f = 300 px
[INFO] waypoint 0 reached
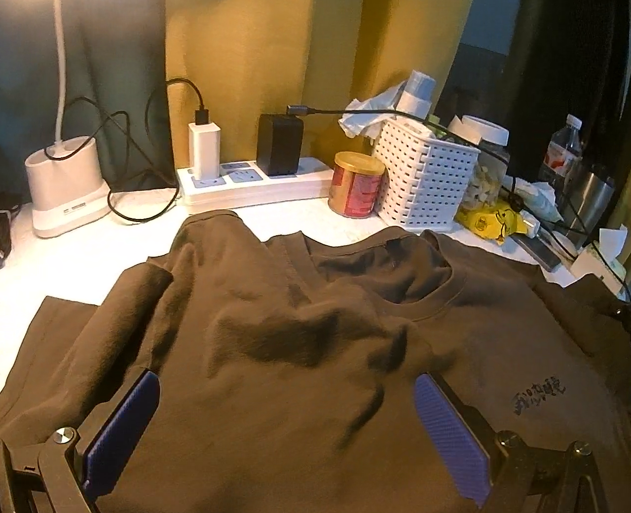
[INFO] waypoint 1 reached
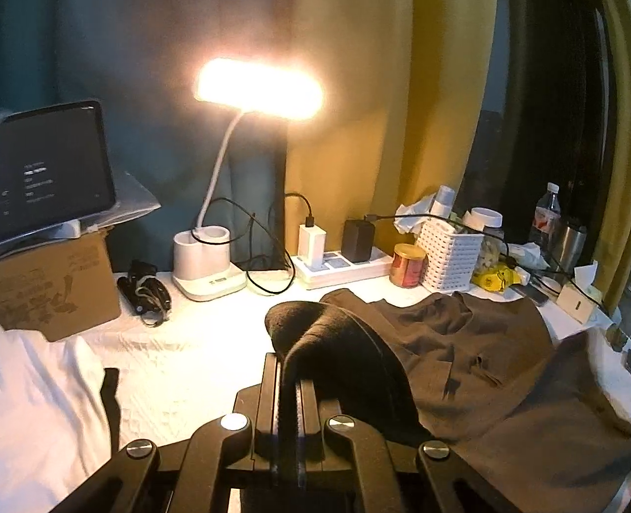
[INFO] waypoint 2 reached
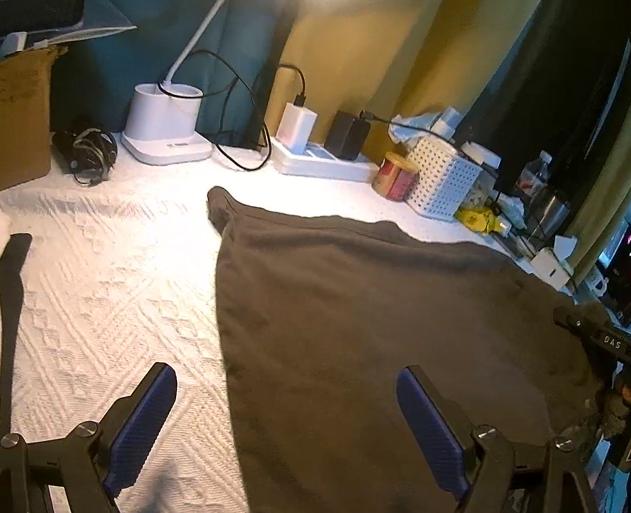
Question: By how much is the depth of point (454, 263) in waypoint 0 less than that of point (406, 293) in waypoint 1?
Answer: 9.0 inches

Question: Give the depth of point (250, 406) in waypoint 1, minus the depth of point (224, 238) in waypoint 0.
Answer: -5.3 inches

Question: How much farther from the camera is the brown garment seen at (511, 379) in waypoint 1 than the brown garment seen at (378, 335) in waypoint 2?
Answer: 4.0 inches

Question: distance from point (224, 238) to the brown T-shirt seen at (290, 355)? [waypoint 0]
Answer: 3.9 inches

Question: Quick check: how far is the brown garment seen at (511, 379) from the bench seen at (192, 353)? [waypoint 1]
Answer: 15.7 inches

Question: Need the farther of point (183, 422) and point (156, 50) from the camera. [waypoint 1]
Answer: point (156, 50)

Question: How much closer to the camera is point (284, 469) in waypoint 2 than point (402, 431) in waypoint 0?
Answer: 1.4 inches

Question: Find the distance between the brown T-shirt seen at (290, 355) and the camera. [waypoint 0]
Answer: 7.0 inches

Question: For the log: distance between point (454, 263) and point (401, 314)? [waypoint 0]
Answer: 3.5 inches

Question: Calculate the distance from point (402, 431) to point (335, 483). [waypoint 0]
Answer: 2.1 inches

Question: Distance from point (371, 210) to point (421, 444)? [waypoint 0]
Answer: 10.7 inches

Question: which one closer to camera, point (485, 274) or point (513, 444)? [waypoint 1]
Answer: point (513, 444)

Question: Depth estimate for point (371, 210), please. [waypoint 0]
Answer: 14.3 inches

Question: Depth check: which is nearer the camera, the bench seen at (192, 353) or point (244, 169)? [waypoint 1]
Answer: the bench seen at (192, 353)

